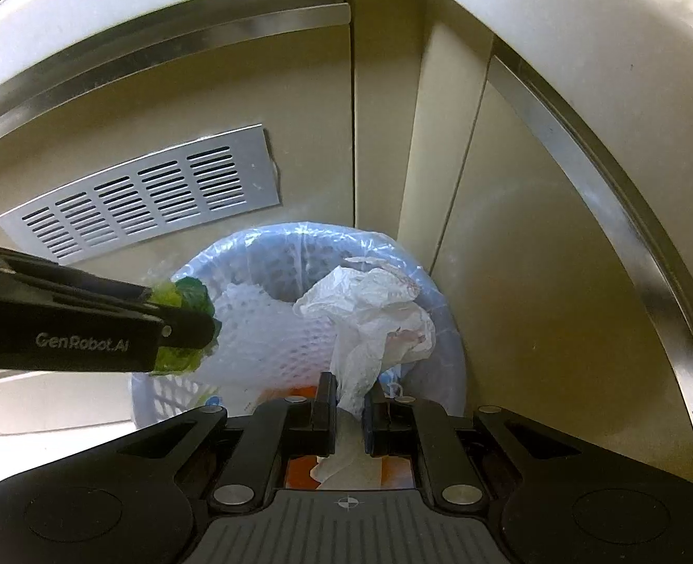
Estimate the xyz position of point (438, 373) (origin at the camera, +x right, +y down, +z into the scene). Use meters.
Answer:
(0.067, 0.066, 0.273)

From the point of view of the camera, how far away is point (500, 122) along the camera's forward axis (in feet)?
0.508

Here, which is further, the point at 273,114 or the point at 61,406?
the point at 61,406

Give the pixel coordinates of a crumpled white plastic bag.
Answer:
[369, 313]

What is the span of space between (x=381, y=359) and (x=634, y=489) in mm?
96

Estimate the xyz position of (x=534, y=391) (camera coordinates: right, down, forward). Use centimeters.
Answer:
(9.6, 5.5, 17.7)

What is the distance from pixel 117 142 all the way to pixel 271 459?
23.1 centimetres

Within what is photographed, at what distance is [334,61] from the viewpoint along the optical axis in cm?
20.7

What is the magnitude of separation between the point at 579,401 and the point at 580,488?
104 mm

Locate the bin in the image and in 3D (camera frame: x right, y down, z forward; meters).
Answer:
(276, 251), at (-0.060, -0.026, 0.328)

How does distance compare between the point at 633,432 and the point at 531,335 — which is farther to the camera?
the point at 531,335

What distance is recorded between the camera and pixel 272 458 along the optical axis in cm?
6.7

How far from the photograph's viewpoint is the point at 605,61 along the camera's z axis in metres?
0.065

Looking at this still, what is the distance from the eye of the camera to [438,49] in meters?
0.191

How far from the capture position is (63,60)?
146 mm

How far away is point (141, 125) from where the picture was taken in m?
0.206

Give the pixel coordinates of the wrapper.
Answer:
(187, 293)

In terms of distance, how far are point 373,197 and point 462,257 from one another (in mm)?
112

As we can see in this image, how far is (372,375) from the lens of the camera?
12.9 cm

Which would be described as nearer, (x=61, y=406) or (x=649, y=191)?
(x=649, y=191)
